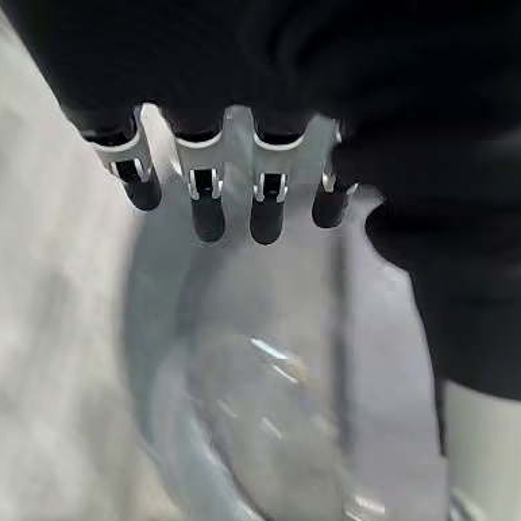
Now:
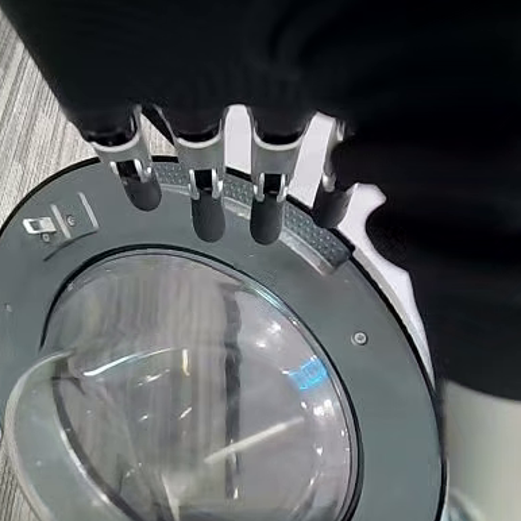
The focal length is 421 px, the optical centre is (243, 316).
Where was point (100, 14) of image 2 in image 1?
on the gripper
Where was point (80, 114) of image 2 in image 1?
on the gripper
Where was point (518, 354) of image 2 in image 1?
on the gripper
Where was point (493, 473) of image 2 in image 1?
on the gripper
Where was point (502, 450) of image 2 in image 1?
on the gripper
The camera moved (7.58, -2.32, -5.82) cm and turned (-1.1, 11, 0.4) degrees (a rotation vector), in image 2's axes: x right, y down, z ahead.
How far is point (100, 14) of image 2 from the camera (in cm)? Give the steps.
Match in image 1: it moves with the camera, so can't triangulate
Depth by eye ~ 6.0 cm
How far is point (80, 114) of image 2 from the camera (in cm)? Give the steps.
Match in image 1: it moves with the camera, so can't triangulate
Depth by eye ~ 8.6 cm
